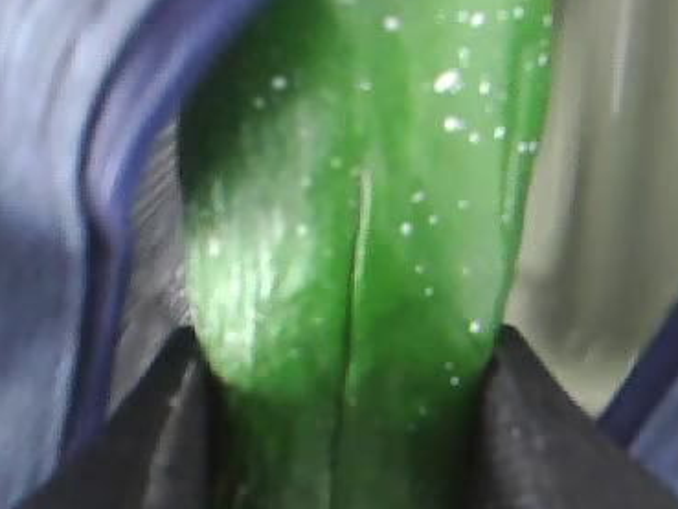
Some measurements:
the cucumber located at 372,192 camera range (centimeters): 9
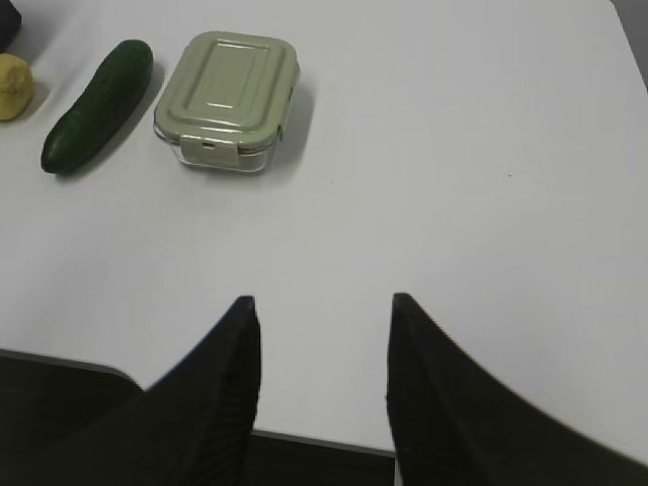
point 486,96 camera range (centimeters): 51
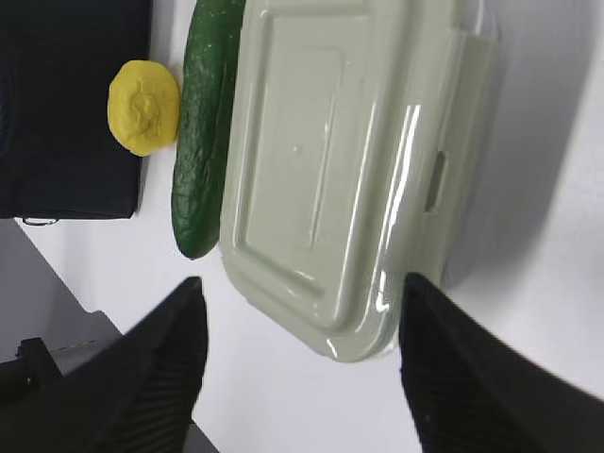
point 300,259 camera range (centimeters): 17
